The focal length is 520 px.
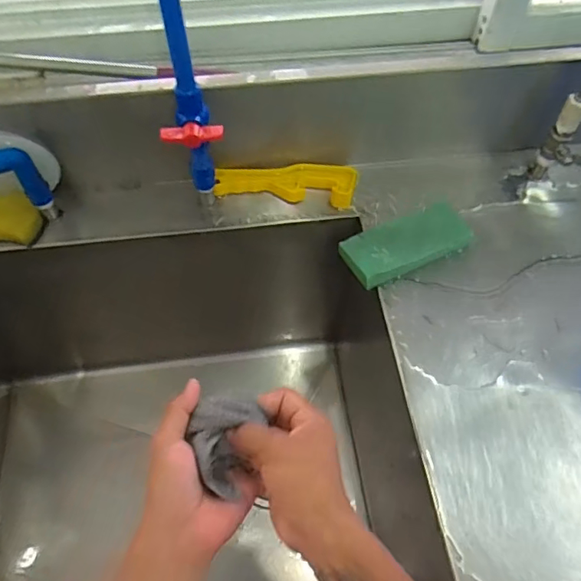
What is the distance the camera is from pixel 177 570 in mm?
356

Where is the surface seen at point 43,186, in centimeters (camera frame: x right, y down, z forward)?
(-30.2, -12.7, 63.5)

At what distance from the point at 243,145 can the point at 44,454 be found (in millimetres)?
868

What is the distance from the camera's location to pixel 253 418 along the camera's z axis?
41.7 cm

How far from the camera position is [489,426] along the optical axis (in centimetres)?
54.9

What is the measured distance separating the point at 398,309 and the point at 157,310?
66.8 centimetres

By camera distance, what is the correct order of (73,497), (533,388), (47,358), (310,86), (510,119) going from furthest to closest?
(47,358) → (73,497) → (510,119) → (310,86) → (533,388)

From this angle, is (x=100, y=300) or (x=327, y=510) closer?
(x=327, y=510)

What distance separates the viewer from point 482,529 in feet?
1.629

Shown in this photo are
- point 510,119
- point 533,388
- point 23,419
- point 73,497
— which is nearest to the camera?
point 533,388

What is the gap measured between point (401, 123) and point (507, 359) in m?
0.332

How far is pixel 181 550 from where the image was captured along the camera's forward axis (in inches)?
14.25

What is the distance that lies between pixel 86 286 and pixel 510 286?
2.517ft

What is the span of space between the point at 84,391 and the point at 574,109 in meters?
1.287

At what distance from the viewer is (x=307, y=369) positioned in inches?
39.43

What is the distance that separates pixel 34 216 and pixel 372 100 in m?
0.452

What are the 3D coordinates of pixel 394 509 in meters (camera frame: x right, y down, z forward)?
(0.130, 0.273, 0.649)

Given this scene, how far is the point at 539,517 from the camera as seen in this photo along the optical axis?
50.3cm

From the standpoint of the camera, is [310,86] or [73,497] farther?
[73,497]

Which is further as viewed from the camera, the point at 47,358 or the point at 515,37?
the point at 47,358

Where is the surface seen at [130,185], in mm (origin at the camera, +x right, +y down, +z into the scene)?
(-219, -143, 710)

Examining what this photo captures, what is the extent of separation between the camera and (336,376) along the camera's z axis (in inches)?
38.67

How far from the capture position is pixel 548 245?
70.7cm
